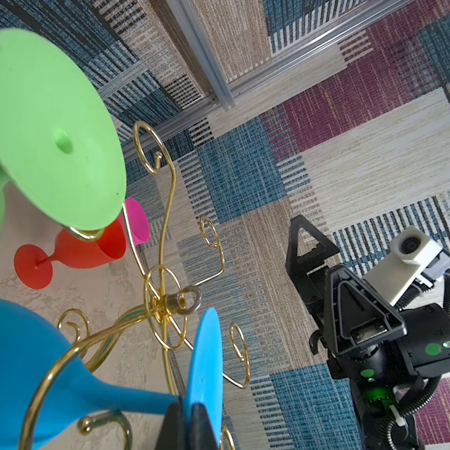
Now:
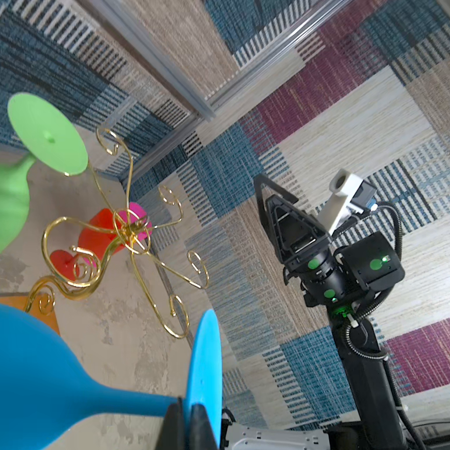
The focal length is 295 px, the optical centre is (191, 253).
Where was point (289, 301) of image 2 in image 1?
[287, 329]
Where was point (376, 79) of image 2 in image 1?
[425, 101]
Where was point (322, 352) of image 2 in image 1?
[315, 389]
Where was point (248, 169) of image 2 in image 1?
[262, 175]
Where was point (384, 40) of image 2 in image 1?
[441, 56]
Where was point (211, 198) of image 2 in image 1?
[214, 200]
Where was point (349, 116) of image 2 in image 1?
[387, 137]
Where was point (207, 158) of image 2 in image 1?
[216, 153]
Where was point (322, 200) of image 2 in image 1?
[343, 228]
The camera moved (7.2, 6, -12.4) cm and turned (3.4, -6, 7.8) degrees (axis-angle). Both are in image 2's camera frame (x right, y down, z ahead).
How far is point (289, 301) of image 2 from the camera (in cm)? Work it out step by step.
Same point in image 1: (287, 329)
Lens distortion: small, but non-square pixels can throw off triangulation
Estimated depth ~ 85.0 cm
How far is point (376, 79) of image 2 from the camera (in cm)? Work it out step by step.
Same point in image 1: (425, 101)
Lens distortion: small, but non-square pixels can throw off triangulation
Estimated depth ~ 73.5 cm
